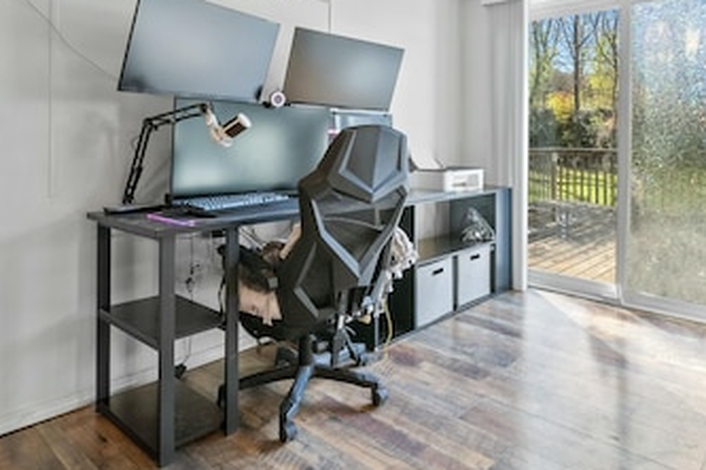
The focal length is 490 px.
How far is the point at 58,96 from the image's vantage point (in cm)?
221

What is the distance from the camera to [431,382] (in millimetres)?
2360

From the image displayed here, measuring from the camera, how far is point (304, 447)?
2004mm

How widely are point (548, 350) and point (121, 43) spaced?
2.45m

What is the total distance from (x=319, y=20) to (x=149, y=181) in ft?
4.13

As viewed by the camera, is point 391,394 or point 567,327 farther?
point 567,327

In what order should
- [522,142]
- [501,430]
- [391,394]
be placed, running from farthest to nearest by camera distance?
[522,142], [391,394], [501,430]

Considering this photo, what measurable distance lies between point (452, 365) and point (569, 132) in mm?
1880

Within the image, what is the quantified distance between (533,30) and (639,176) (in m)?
1.37

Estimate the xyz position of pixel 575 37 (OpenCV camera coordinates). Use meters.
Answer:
(1.59, -1.41, 3.10)

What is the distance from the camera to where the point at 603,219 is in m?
3.19

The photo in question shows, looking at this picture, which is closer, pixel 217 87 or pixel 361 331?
pixel 217 87

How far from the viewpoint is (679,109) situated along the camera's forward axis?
2.62 metres

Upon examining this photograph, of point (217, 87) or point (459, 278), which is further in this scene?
point (459, 278)

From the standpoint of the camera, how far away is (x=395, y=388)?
2344mm

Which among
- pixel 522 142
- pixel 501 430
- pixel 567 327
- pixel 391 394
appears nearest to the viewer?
pixel 501 430

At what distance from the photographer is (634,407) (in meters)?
1.95

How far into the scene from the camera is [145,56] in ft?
6.92

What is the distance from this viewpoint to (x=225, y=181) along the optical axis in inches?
94.5

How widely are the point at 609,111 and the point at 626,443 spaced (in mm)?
2153

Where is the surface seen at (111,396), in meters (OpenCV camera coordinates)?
(-0.91, 0.62, 2.48)

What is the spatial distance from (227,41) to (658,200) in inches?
104

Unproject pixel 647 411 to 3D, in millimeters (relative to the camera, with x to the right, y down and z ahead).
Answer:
(1207, 721, 1911)
